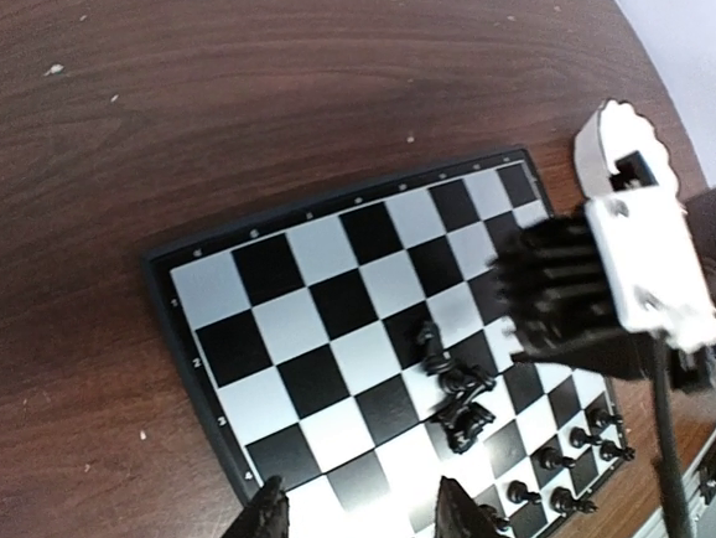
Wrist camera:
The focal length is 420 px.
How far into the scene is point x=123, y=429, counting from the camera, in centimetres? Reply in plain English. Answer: The range from the camera to point x=123, y=429 is 18.6 centimetres.
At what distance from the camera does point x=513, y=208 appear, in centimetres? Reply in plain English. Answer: The estimated depth of point x=513, y=208 from the camera is 28.0 centimetres.
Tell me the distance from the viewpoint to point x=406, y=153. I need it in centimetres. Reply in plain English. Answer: The estimated depth of point x=406, y=153 from the camera is 27.8 centimetres.
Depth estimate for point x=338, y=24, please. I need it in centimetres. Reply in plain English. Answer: Point x=338, y=24 appears at a camera distance of 28.4 centimetres.
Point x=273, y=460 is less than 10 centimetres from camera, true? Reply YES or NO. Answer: NO
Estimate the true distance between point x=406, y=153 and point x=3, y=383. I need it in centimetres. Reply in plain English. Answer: Point x=406, y=153 and point x=3, y=383 sit about 29.1 centimetres from each other.
